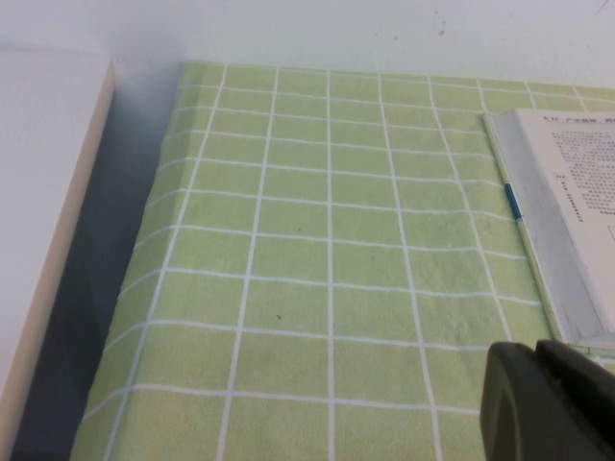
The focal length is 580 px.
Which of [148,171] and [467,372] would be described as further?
[148,171]

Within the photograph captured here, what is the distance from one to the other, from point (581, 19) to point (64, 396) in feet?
2.466

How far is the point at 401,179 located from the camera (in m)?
0.440

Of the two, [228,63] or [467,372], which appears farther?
[228,63]

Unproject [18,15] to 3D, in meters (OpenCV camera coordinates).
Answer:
(-0.254, -0.202, 0.520)

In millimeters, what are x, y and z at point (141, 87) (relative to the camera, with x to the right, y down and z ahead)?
(-160, -152, 574)

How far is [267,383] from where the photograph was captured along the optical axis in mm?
287

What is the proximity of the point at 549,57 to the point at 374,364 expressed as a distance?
0.409 metres

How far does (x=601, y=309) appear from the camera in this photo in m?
0.336

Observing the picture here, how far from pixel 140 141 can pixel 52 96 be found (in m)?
0.134

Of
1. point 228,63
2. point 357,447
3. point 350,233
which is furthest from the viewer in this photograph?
point 228,63

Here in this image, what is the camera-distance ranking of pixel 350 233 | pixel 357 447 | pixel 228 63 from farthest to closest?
pixel 228 63, pixel 350 233, pixel 357 447

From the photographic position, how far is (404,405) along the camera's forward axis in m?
0.288

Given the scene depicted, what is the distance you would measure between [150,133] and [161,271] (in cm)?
31.1

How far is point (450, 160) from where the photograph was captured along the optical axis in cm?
46.8

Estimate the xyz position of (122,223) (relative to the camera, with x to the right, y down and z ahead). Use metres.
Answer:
(-0.212, -0.023, 0.680)

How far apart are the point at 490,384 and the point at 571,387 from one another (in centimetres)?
1.7

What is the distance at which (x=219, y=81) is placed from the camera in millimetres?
530

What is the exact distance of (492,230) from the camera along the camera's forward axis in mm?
405

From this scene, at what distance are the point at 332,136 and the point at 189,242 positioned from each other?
0.571 feet

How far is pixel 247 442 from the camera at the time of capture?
0.262 m

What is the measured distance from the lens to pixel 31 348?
1.042 ft

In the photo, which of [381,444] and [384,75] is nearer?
[381,444]
